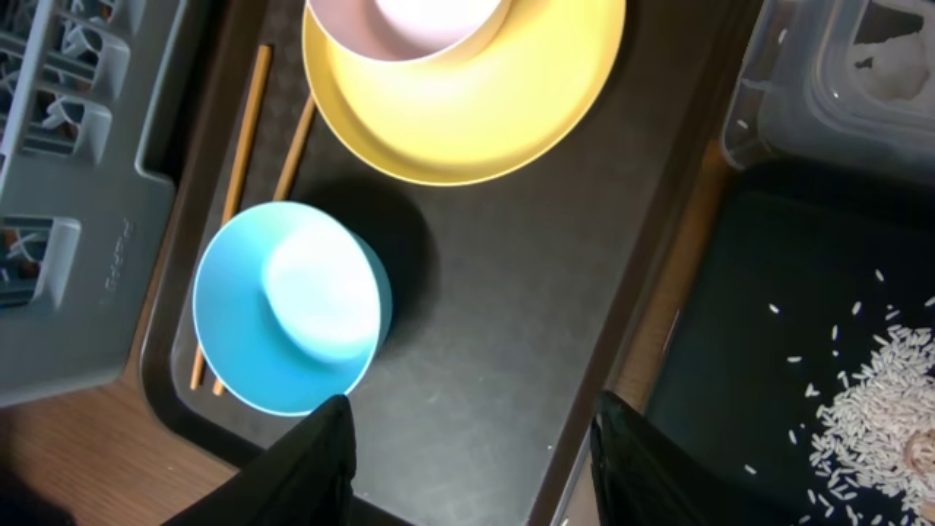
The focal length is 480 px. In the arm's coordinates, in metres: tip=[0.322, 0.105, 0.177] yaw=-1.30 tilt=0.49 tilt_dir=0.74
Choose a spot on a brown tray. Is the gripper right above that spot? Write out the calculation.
Brown tray: pixel (520, 254)
Going straight down, the gripper lands at: (539, 322)
Gap right in the image ≈ -0.011 m
Gap up in the image ≈ 0.039 m
Image right, in the arm's axes = (cos(yaw), sin(yaw)) = (cos(-1.30), sin(-1.30)) = (0.267, -0.964)
Image up, in the arm's axes = (-sin(yaw), cos(yaw)) = (0.964, 0.267)
Move = gap right × image right + gap up × image up = -0.011 × (0.267, -0.964) + 0.039 × (0.964, 0.267) = (0.035, 0.021) m
Target = tip + move = (0.322, 0.105) + (0.035, 0.021) = (0.357, 0.126) m
Length of the move = √(0.035² + 0.021²) = 0.041 m
Lined up (within 0.02 m)? 0.041 ≥ 0.02, so no
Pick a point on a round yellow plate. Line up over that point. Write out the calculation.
Round yellow plate: pixel (446, 123)
Going straight down, the gripper lands at: (539, 322)
Gap right in the image ≈ -0.055 m
Gap up in the image ≈ 0.117 m
Image right, in the arm's axes = (cos(yaw), sin(yaw)) = (cos(-1.30), sin(-1.30)) = (0.267, -0.964)
Image up, in the arm's axes = (-sin(yaw), cos(yaw)) = (0.964, 0.267)
Move = gap right × image right + gap up × image up = -0.055 × (0.267, -0.964) + 0.117 × (0.964, 0.267) = (0.098, 0.084) m
Target = tip + move = (0.322, 0.105) + (0.098, 0.084) = (0.420, 0.189) m
Length of the move = √(0.098² + 0.084²) = 0.129 m
Already lined up (within 0.02 m)? 0.129 ≥ 0.02, so no
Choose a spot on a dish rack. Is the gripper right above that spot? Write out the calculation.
Dish rack: pixel (92, 65)
Going straight down, the gripper lands at: (539, 322)
Gap right in the image ≈ -0.244 m
Gap up in the image ≈ 0.145 m
Image right, in the arm's axes = (cos(yaw), sin(yaw)) = (cos(-1.30), sin(-1.30)) = (0.267, -0.964)
Image up, in the arm's axes = (-sin(yaw), cos(yaw)) = (0.964, 0.267)
Move = gap right × image right + gap up × image up = -0.244 × (0.267, -0.964) + 0.145 × (0.964, 0.267) = (0.075, 0.274) m
Target = tip + move = (0.322, 0.105) + (0.075, 0.274) = (0.397, 0.379) m
Length of the move = √(0.075² + 0.274²) = 0.284 m
Lined up (within 0.02 m)? 0.284 ≥ 0.02, so no
